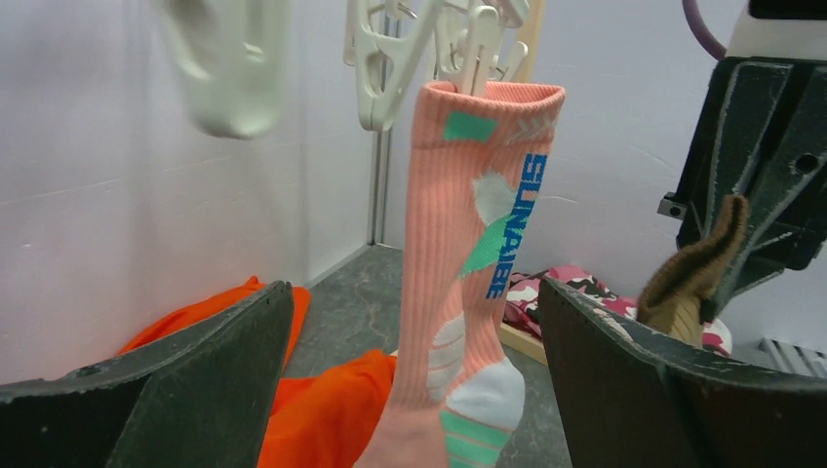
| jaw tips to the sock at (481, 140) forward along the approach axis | 72 mm |
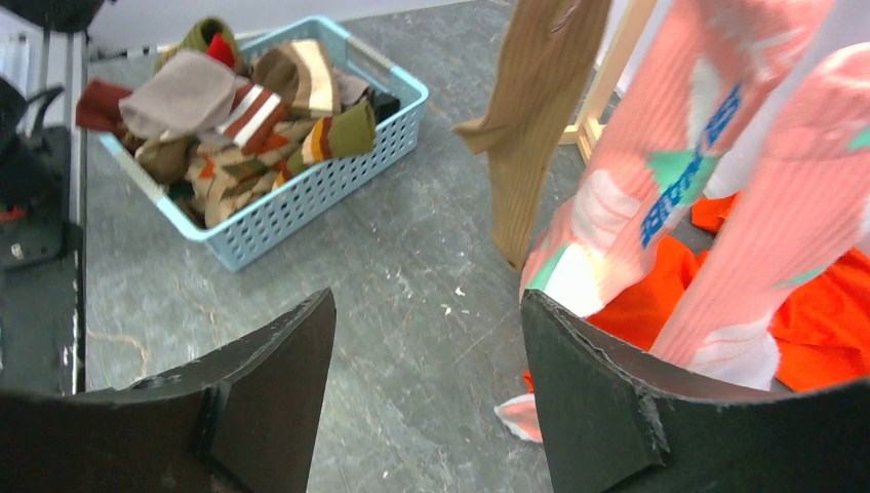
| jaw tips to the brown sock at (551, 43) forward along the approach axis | 152 mm |
